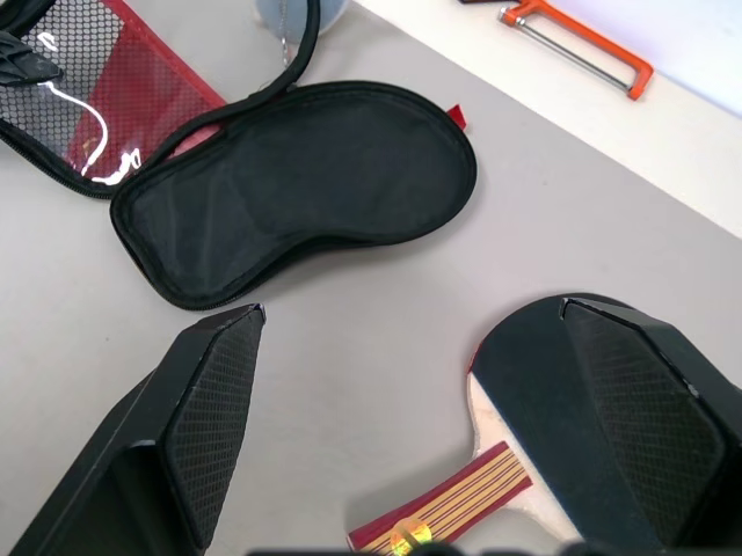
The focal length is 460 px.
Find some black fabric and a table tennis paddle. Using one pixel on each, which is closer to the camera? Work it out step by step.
Black fabric: at (354, 162), depth ≈ 35.8 cm
Table tennis paddle: at (501, 477), depth ≈ 22.6 cm
Comparison: 22.6 < 35.8
Closer: table tennis paddle
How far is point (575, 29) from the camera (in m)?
0.508
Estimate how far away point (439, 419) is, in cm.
26.9
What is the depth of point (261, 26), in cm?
44.5
